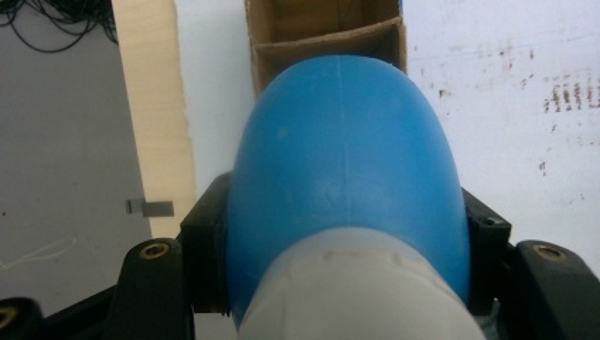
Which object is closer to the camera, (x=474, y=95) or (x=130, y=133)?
(x=474, y=95)

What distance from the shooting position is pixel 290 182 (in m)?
0.071

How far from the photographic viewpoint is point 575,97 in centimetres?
34.0

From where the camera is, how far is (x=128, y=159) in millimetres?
1070

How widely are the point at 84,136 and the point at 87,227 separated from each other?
0.333 meters

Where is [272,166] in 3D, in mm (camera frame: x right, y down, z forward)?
(-7, -1, 73)

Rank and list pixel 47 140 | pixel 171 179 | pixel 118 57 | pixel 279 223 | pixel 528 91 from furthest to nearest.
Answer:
pixel 47 140
pixel 118 57
pixel 171 179
pixel 528 91
pixel 279 223

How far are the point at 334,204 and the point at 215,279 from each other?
0.035 m

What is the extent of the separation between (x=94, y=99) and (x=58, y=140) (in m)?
0.208

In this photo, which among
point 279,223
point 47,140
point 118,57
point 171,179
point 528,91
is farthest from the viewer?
point 47,140

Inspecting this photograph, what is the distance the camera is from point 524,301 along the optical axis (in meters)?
0.062

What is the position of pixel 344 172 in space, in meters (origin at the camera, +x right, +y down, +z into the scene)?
(0.010, 0.000, 0.069)

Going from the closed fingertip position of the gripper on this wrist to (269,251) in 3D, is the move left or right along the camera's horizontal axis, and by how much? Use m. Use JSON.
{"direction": "left", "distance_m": 0.016}

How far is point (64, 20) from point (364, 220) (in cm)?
136.4

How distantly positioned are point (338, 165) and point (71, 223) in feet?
4.519

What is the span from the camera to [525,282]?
0.063m

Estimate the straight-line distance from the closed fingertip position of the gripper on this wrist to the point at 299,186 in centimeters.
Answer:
4.5

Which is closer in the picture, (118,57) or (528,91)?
(528,91)

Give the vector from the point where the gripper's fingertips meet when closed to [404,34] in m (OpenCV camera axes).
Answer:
(0.056, -0.093, 0.080)

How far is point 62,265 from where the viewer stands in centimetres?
115.8

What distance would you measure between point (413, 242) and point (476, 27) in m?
0.365

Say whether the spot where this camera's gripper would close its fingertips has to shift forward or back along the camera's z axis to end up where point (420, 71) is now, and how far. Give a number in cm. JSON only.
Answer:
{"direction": "forward", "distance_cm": 23.6}

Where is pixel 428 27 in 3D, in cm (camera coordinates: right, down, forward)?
(14.3, -16.0, 34.3)

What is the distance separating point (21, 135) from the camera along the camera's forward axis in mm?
1105

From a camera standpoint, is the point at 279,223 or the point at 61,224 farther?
the point at 61,224

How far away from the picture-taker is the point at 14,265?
117.7 centimetres

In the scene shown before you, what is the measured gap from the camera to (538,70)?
1.112 feet
